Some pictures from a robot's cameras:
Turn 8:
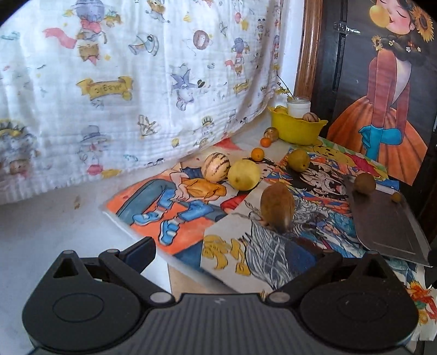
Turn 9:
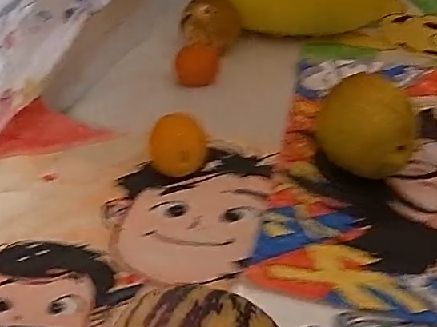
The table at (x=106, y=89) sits 0.407 metres from the camera.
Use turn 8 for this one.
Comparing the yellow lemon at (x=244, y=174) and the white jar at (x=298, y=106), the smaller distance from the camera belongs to the yellow lemon.
